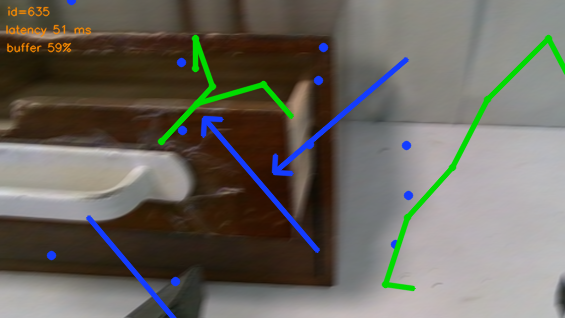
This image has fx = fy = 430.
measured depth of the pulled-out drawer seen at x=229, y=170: 218 mm
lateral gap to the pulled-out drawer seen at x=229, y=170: left 63 mm
